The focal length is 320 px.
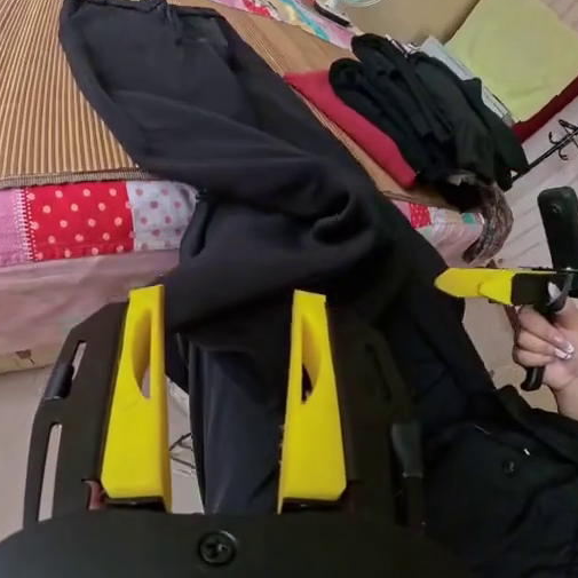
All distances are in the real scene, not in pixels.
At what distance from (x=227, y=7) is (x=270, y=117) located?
77.9 cm

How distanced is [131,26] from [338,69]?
0.504 metres

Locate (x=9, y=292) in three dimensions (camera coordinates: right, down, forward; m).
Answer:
(-0.355, 0.002, 0.311)

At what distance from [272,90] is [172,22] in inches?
11.56

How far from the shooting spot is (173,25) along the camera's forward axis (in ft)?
1.827

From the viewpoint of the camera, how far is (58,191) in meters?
0.310

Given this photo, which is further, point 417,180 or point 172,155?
point 417,180

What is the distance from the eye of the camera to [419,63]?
64.8 centimetres

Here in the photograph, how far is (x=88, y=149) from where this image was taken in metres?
0.346

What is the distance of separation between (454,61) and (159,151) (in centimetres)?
297.0

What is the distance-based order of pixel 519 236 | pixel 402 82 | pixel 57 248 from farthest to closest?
pixel 519 236
pixel 402 82
pixel 57 248

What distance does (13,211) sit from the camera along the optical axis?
0.273 m

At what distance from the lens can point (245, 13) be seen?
0.943 m

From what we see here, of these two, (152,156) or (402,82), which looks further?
(402,82)

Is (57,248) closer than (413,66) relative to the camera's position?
Yes

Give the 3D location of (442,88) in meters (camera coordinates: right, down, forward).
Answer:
(0.378, -0.465, 0.643)

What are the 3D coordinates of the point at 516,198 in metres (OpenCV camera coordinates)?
(2.029, -0.785, 2.437)

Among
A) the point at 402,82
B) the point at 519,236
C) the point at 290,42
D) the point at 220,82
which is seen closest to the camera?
the point at 220,82

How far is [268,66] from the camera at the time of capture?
707 mm

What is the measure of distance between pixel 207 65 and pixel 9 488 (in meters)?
1.133

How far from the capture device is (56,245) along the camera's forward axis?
0.316 m

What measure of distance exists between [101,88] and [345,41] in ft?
4.950

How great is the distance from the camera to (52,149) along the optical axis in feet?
1.041
